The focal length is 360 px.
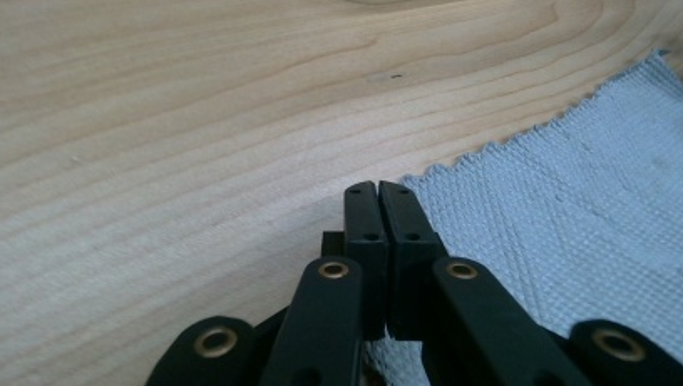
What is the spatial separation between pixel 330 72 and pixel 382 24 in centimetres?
4.4

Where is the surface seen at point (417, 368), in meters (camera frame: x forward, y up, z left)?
(0.084, -0.041, -0.018)

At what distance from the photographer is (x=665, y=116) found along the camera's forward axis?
0.601 feet

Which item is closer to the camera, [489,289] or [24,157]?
[489,289]

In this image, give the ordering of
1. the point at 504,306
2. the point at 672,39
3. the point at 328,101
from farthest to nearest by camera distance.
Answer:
the point at 672,39 > the point at 328,101 > the point at 504,306

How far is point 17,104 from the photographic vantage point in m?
0.105

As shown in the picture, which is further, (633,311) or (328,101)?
(328,101)

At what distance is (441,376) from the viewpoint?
0.068 meters

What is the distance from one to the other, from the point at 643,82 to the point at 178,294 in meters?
0.243

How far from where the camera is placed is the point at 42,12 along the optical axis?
0.123m

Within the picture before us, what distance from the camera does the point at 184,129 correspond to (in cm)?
11.5

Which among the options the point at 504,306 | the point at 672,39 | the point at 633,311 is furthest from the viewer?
the point at 672,39

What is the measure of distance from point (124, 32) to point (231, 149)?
0.062m

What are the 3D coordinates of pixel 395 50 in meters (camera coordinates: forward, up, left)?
(0.160, 0.063, -0.024)

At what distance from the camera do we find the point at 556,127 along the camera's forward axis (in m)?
0.160

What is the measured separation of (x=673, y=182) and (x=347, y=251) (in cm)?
16.8

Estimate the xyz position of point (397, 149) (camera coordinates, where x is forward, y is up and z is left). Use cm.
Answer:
(13.3, 1.6, -2.0)

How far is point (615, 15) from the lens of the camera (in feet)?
0.754

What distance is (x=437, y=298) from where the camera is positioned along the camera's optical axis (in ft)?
0.220

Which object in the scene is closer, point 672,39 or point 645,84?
point 645,84

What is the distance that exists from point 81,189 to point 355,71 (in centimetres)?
10.4

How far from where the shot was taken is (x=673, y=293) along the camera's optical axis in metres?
0.112

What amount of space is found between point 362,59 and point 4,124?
0.399ft
